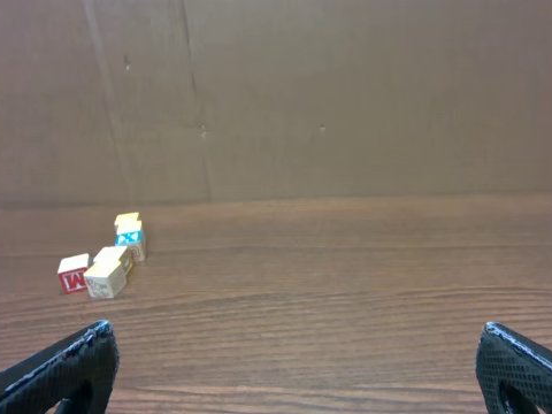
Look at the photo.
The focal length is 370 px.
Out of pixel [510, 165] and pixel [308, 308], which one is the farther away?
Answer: pixel [510, 165]
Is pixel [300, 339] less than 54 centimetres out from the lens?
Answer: Yep
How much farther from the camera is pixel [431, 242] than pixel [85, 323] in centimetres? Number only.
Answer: 8.6
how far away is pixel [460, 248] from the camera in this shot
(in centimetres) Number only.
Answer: 45.7
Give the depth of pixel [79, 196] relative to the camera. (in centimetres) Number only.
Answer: 67.7
